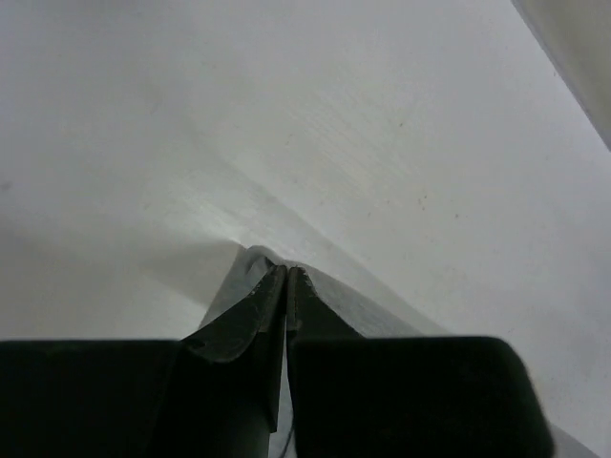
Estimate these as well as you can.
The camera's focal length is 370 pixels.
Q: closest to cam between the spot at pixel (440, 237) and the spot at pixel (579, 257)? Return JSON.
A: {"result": "spot at pixel (440, 237)"}
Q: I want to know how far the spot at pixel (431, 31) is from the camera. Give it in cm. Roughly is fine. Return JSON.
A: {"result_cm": 28}
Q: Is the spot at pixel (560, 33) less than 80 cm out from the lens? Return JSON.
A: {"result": true}
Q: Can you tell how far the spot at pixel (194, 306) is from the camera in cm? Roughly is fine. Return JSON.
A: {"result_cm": 21}
